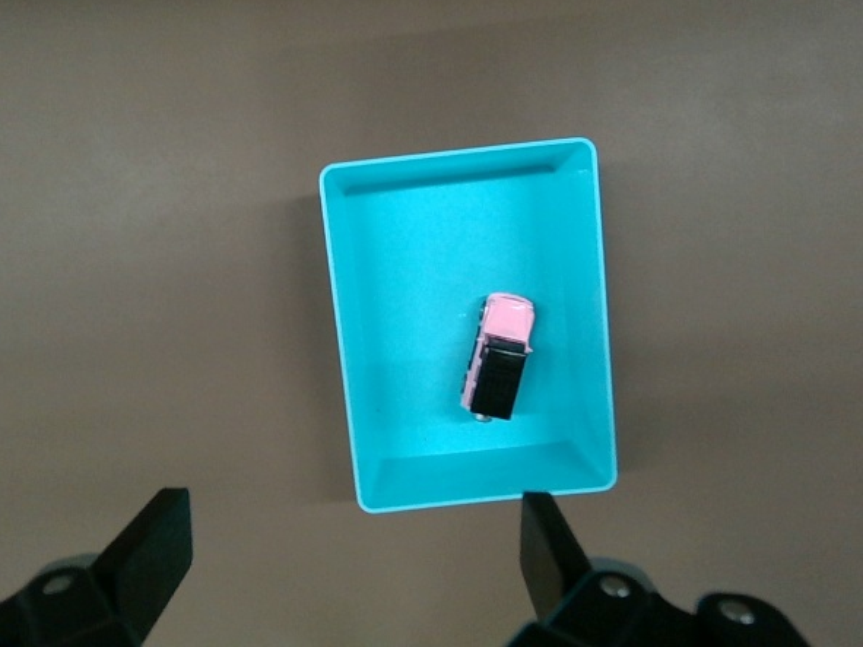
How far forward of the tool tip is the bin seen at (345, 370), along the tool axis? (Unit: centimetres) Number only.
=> 34.9
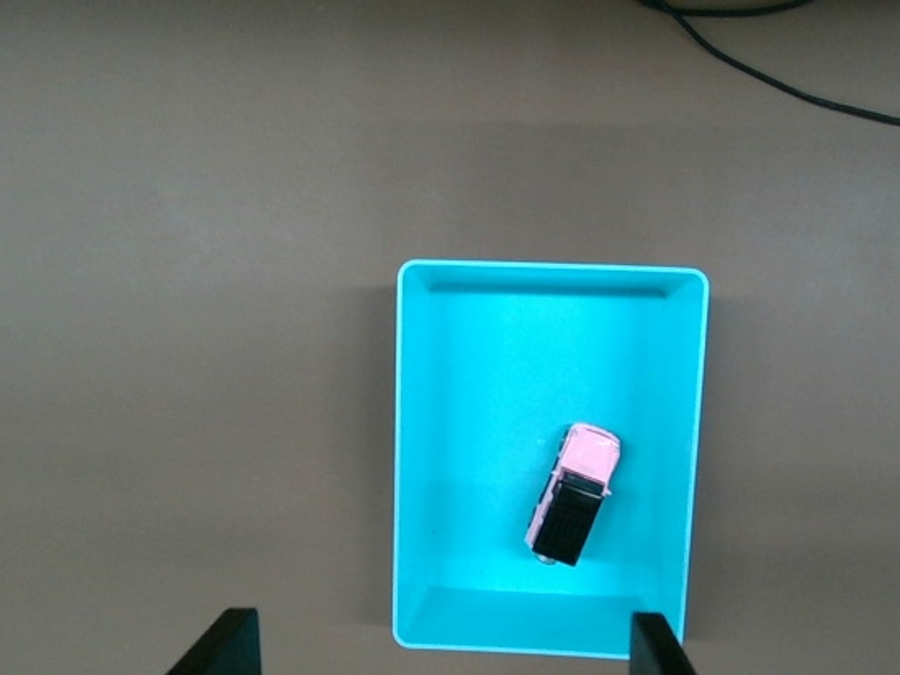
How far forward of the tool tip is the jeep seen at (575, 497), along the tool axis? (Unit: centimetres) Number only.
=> 39.2
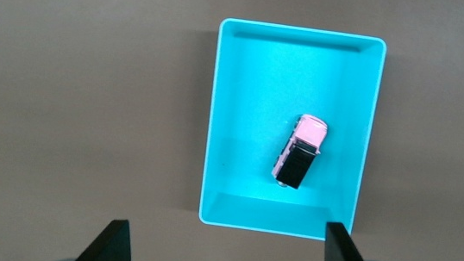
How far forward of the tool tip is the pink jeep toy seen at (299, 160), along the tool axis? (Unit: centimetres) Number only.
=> 39.1
